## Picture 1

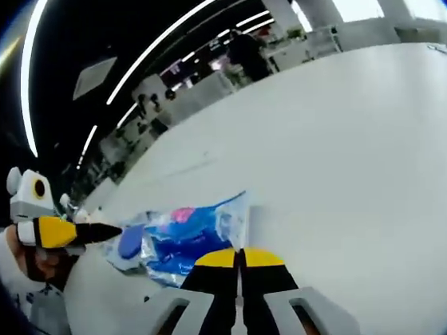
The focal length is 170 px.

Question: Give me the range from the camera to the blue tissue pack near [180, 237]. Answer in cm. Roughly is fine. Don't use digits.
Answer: Eighteen centimetres.

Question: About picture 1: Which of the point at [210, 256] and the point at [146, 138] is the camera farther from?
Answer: The point at [146, 138].

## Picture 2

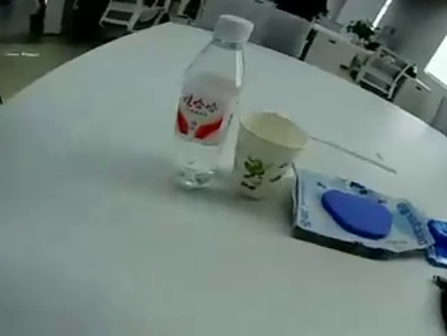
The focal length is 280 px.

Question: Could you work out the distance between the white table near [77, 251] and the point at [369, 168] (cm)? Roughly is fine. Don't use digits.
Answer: Forty-six centimetres.

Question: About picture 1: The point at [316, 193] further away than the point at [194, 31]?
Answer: Nope.

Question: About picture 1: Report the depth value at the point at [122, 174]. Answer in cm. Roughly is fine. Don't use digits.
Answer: Four hundred fifty centimetres.

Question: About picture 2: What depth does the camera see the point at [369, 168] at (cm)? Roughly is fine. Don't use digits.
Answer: Forty-five centimetres.

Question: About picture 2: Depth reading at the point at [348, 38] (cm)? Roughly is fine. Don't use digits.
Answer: Three hundred two centimetres.

